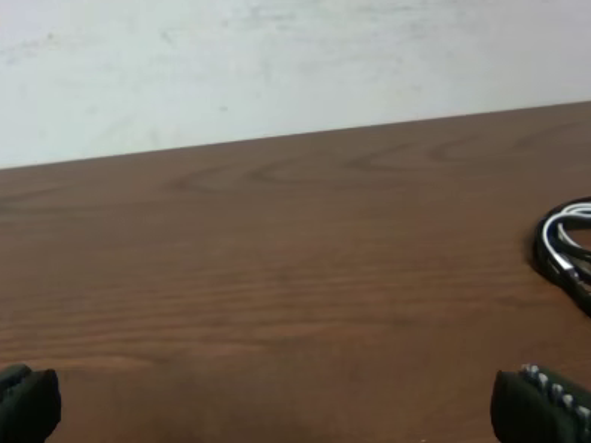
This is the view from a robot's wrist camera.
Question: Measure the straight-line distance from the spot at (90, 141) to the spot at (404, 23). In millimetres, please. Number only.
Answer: 400

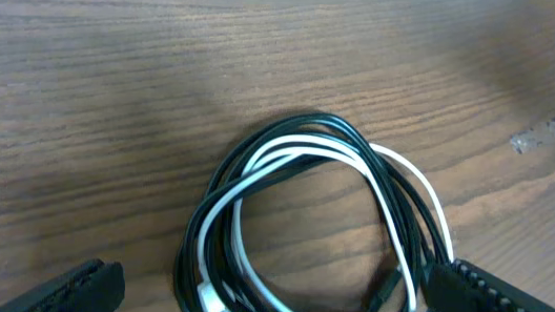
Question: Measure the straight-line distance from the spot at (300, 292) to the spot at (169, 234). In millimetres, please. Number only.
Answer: 70

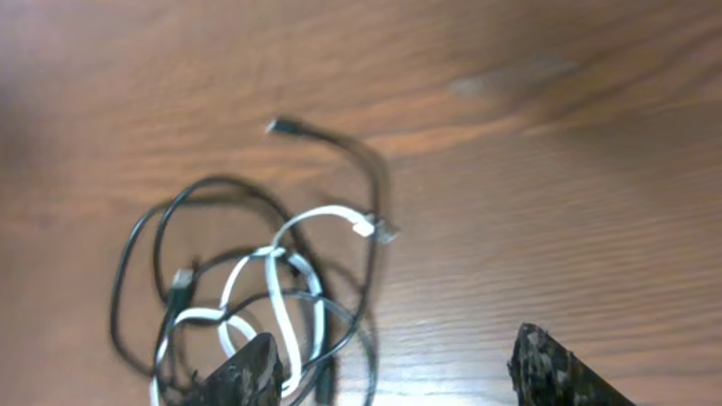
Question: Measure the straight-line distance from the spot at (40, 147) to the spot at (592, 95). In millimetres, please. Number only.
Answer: 478

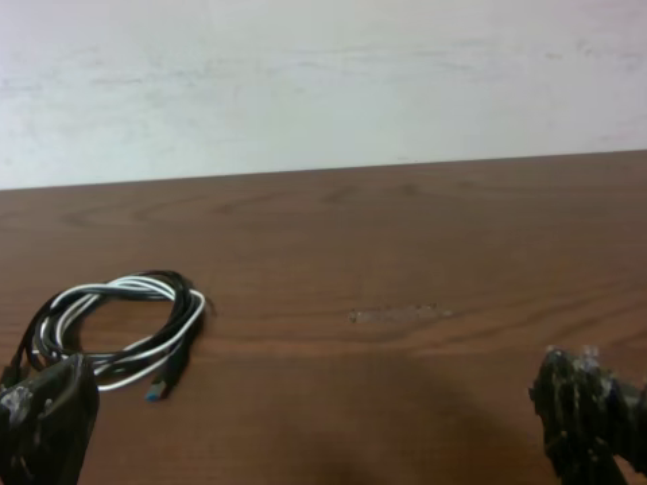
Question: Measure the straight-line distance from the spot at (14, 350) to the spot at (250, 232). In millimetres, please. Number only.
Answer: 242

